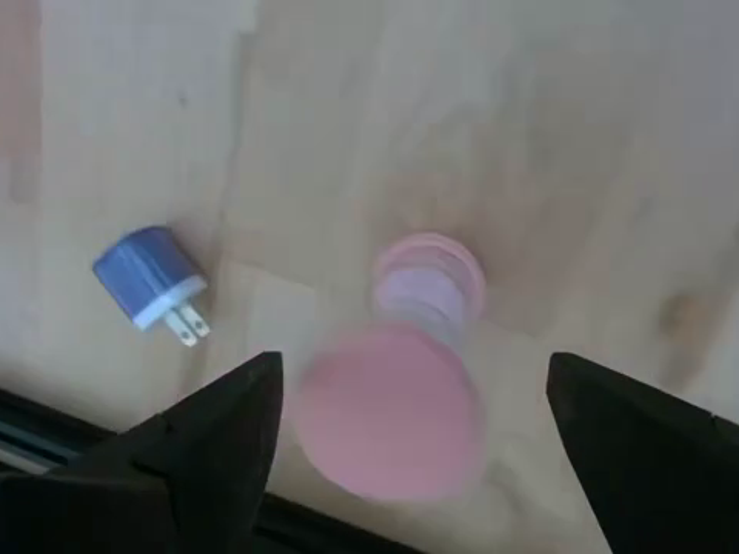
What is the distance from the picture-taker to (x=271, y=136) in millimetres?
196

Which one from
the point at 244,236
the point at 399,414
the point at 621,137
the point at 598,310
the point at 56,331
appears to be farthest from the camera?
the point at 56,331

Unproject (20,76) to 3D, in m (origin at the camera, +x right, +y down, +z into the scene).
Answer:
(-0.150, -0.086, 0.212)

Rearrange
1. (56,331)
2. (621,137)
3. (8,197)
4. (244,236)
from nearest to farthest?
(621,137) → (244,236) → (8,197) → (56,331)

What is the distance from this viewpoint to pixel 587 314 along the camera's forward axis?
192mm

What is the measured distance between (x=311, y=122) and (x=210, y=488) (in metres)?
0.150

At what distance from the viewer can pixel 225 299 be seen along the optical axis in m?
0.228

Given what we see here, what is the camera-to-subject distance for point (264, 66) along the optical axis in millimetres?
187

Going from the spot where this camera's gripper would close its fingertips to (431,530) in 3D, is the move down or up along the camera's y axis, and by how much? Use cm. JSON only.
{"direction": "down", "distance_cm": 10.7}

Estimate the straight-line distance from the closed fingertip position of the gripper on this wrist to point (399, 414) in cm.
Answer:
1.1

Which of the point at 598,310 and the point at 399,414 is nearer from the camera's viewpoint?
the point at 399,414

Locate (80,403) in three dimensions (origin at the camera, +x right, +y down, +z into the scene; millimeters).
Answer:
(-161, 71, 274)

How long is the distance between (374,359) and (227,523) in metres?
0.046

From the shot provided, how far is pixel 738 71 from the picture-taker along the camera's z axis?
0.505 feet

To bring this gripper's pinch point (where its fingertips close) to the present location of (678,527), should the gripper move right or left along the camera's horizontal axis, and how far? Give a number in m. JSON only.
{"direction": "right", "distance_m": 0.033}

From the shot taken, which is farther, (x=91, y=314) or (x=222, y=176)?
(x=91, y=314)

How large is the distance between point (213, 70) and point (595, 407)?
17.7 centimetres

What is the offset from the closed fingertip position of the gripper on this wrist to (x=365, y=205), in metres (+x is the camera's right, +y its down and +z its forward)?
(-0.011, -0.048, 0.088)

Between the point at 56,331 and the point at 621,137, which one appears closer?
the point at 621,137

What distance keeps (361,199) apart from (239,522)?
0.137m

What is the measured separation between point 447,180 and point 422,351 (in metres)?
0.096

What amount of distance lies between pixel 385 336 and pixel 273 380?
0.086 ft

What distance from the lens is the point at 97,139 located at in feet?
0.703

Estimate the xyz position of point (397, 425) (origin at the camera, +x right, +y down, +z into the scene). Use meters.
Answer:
(0.006, 0.034, 0.112)

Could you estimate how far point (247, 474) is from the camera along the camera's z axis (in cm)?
8.4

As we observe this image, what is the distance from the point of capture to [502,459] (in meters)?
0.224

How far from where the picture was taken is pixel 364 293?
21.1cm
